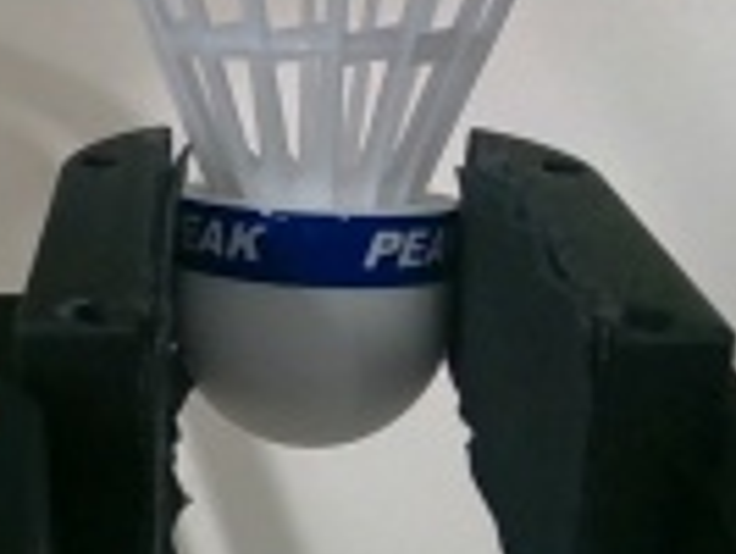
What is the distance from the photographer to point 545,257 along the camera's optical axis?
8.1 cm

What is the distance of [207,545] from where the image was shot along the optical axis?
26.3 cm

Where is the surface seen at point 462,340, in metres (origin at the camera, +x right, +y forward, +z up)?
(0.007, 0.095, -0.005)

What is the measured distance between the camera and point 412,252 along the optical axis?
8.6 cm

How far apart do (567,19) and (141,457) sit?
24.4 cm

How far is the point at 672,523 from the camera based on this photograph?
0.078m

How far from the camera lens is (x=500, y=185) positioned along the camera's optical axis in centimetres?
8.9

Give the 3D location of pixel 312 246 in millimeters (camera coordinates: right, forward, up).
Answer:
(-4, 82, 2)

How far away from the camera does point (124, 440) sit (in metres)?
0.073

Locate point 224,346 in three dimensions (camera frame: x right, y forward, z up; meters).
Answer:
(-0.011, 0.087, -0.005)

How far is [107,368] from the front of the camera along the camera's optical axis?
7.2 cm

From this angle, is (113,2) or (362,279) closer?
(362,279)

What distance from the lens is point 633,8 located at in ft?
0.974

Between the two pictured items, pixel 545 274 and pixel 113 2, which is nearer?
pixel 545 274

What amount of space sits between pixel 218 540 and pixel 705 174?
0.135 meters

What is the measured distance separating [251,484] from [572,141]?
0.108 m

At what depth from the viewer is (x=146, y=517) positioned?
75 mm

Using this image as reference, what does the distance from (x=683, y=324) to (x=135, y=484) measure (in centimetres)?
3.4

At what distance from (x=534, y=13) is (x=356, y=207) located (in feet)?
0.749
